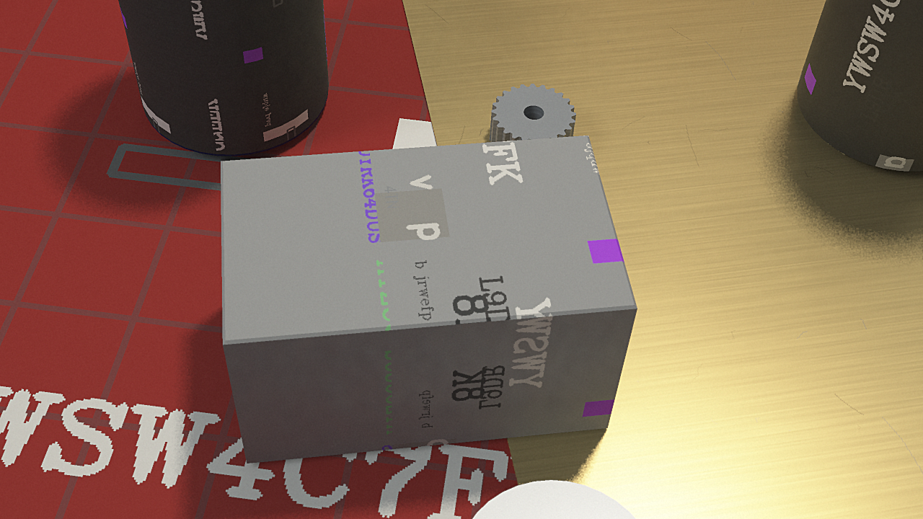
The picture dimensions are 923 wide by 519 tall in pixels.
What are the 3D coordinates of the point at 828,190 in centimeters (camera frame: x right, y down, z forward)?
(14.2, -2.7, 46.4)

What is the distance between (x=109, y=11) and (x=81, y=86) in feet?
0.156

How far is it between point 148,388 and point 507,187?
0.137 m

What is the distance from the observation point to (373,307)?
1.109 feet

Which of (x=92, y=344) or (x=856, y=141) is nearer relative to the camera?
(x=92, y=344)

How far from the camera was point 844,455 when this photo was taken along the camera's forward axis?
15.35 inches

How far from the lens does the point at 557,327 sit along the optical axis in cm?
34.4

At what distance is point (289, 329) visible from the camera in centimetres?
33.2

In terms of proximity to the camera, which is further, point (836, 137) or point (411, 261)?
point (836, 137)

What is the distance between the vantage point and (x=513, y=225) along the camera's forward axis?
359mm

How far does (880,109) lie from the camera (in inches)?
17.55

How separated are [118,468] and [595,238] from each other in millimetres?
165

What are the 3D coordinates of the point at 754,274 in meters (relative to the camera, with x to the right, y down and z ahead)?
(0.106, 0.005, 0.437)

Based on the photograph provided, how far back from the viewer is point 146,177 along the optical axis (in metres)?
0.457

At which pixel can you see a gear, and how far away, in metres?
(531, 114), 0.470 metres

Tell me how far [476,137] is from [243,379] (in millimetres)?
170

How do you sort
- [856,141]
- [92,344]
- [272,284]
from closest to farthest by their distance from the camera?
[272,284] → [92,344] → [856,141]

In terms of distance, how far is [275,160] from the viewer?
0.373 metres
